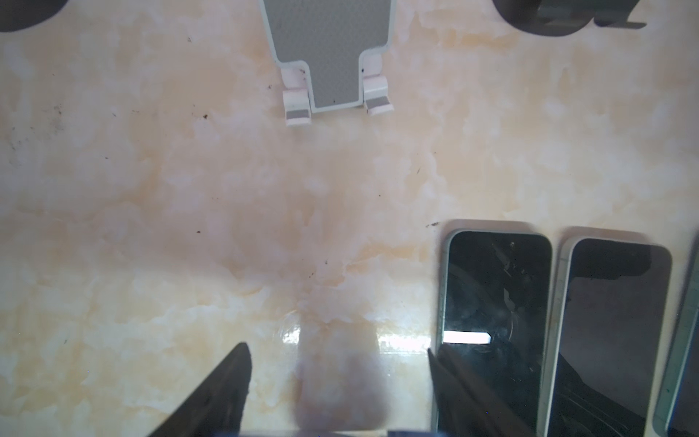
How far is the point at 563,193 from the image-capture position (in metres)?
0.174

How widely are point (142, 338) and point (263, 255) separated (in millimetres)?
98

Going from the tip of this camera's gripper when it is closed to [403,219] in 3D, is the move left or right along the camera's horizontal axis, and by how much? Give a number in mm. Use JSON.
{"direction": "right", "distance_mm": 45}

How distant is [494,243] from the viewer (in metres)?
0.164

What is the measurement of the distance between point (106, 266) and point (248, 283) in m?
0.096

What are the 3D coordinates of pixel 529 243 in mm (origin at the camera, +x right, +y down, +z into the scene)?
(127, 16, 164)

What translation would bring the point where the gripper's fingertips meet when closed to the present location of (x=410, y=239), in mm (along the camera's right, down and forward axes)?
(50, -37, 77)

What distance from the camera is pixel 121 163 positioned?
16.5 cm

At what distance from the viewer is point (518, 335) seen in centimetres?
16.8

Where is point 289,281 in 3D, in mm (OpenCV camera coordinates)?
(-35, 40, 169)

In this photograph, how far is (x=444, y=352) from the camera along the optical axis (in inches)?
3.47

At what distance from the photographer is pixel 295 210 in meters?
0.168

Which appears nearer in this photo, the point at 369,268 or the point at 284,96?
the point at 284,96

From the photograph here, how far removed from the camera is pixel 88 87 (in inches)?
6.42

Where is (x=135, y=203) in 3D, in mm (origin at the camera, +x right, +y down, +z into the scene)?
(-138, -10, 165)

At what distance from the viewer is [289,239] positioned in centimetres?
16.9

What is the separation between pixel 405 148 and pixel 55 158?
23.6 centimetres

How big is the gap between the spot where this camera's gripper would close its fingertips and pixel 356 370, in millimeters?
93

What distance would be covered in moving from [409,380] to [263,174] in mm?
169

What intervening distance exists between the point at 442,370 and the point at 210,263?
0.150 m

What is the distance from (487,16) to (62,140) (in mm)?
299

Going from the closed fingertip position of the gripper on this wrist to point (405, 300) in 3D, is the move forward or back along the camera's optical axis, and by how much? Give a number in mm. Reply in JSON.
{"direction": "forward", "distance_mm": 78}

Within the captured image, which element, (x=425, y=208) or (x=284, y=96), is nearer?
(x=284, y=96)

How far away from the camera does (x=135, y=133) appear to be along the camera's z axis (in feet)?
0.540
